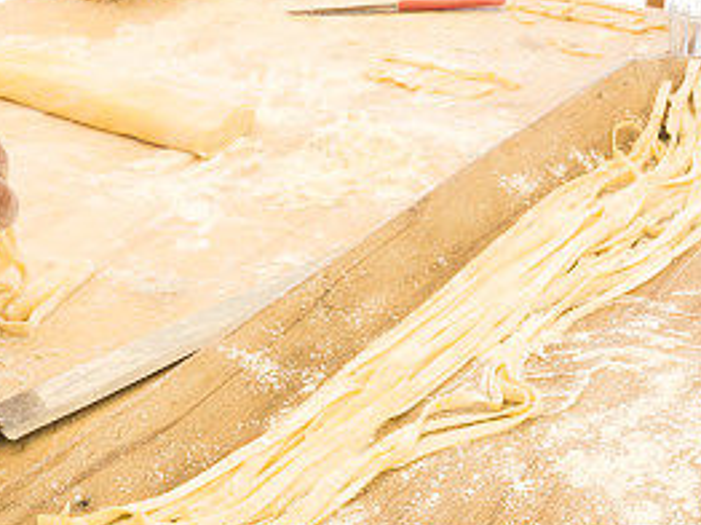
Is the point at column 359, row 298 at less than 0.4 meters from the camera?
=> No.
When you look at this picture and think about how far things are from the camera, which would you say is nearer, the point at column 148, row 437 or the kitchen knife at column 402, row 6?
=> The point at column 148, row 437.
What's the distance from my viewpoint to the point at column 322, row 330?
=> 0.858 meters.
Find the depth of the point at column 584, row 470.
=> 0.799 meters.
Can you measure the kitchen knife at column 402, row 6 to the point at column 584, row 470?
=> 0.648 meters.
how far the point at column 359, row 298 from the point at column 322, row 330
=> 0.037 meters.
